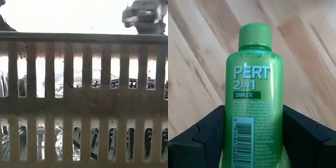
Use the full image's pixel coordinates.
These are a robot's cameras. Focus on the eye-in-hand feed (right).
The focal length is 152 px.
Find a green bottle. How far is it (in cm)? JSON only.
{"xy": [254, 93], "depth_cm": 8.3}
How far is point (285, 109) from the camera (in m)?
0.096
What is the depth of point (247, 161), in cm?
7.9
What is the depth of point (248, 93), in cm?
8.3
